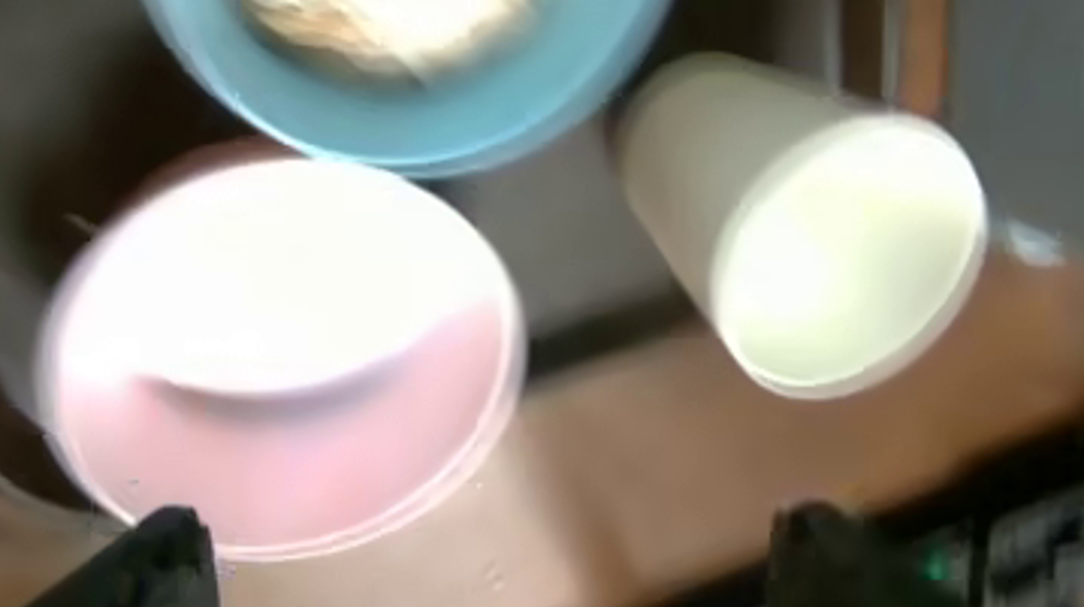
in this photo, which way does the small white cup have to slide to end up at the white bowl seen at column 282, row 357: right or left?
left
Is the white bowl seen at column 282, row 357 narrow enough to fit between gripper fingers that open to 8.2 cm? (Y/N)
N
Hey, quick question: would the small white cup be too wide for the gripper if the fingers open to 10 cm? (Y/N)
N
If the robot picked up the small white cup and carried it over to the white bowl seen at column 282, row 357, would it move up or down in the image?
down
